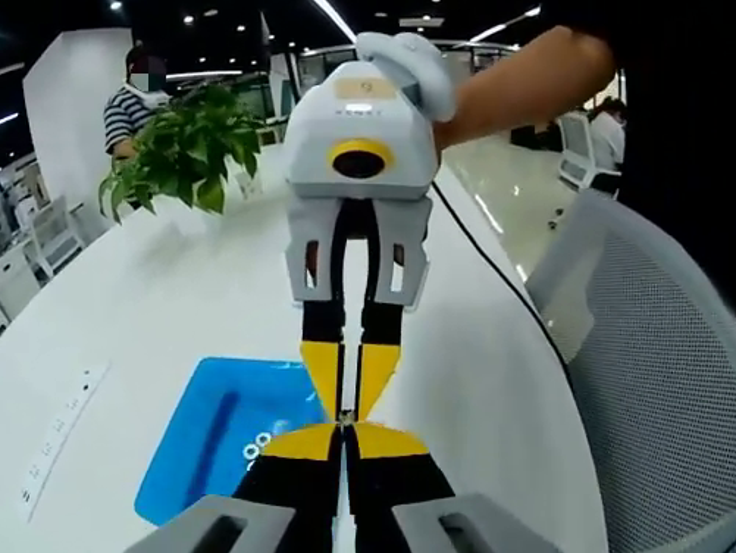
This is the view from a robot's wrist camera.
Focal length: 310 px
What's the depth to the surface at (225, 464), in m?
0.215 m
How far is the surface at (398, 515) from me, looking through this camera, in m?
0.050 m
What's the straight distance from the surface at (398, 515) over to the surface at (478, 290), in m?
0.371 m
